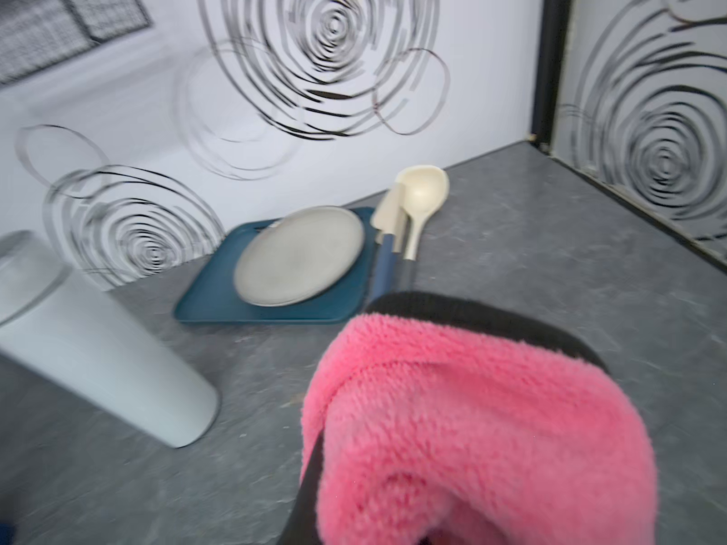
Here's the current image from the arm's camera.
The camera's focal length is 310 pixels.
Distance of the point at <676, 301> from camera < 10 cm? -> no
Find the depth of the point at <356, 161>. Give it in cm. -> Roughly 54.9 cm.
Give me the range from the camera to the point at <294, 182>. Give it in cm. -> 55.7 cm, roughly.
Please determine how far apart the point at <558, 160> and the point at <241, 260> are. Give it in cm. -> They're about 57.6 cm apart.
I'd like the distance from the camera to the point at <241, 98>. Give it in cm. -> Roughly 46.9 cm from the viewpoint.
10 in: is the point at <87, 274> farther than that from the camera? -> yes
